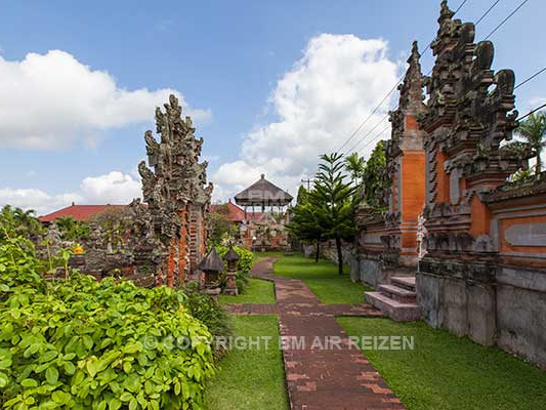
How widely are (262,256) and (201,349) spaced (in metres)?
29.8

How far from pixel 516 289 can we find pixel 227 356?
4.36 m

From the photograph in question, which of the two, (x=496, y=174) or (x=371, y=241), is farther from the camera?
(x=371, y=241)

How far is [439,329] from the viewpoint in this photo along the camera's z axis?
6.55 m

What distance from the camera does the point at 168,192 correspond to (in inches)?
375

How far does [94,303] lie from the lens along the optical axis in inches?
91.6

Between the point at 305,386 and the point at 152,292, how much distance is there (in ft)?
8.50

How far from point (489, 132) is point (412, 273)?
17.8ft

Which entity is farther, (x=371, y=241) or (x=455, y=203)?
(x=371, y=241)

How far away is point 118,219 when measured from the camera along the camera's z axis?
35.4m

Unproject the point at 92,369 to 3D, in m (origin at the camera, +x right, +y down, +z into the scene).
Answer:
(-0.90, 0.82, 1.70)

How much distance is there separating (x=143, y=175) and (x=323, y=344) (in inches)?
228

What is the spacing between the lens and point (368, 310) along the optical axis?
332 inches

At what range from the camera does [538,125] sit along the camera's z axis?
24.1 meters

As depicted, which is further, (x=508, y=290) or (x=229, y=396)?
(x=508, y=290)

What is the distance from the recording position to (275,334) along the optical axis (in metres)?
6.45

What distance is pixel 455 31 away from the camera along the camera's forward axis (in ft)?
24.2

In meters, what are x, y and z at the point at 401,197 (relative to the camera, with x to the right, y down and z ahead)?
(4.02, -0.24, 10.87)

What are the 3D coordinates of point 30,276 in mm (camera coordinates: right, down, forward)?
(-1759, 516, 2445)

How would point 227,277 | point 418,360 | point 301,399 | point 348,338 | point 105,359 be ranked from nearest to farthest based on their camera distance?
1. point 105,359
2. point 301,399
3. point 418,360
4. point 348,338
5. point 227,277

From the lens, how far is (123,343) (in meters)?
1.98

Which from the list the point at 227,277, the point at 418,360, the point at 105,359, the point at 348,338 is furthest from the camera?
the point at 227,277

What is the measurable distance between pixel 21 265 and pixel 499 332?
20.5 ft
